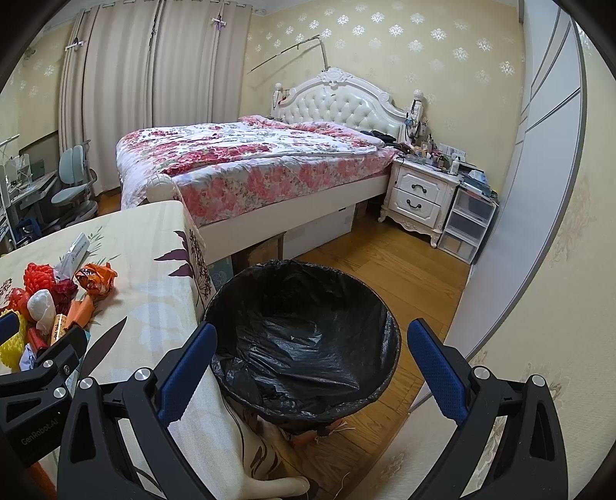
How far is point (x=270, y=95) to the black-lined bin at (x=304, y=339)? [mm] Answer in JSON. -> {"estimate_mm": 3314}
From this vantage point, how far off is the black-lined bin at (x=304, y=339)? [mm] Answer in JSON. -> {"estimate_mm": 385}
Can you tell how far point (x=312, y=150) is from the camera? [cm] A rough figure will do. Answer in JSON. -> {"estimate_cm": 107}
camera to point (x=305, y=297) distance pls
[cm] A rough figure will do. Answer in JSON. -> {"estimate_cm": 42}
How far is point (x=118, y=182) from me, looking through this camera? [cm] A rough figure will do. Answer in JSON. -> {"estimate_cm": 201}
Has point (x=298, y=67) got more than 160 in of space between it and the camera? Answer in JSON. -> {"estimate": false}
